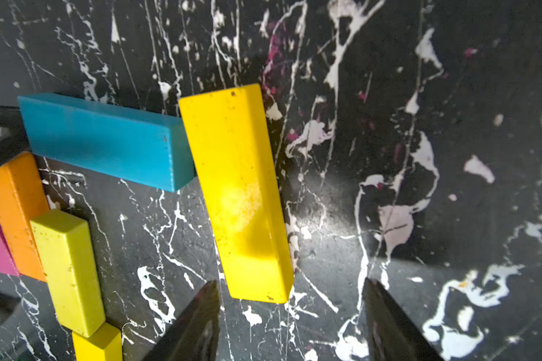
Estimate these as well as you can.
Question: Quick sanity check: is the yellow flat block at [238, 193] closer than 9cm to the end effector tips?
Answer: yes

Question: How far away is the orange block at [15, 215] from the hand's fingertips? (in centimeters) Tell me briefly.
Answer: About 18.6cm from the orange block at [15, 215].

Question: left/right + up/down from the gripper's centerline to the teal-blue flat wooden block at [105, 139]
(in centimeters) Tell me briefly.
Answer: Just 8.6cm to the left and 4.3cm up.

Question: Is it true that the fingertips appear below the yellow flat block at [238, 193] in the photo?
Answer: Yes.

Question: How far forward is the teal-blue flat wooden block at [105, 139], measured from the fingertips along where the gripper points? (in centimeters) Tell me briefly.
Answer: Approx. 3.9cm.

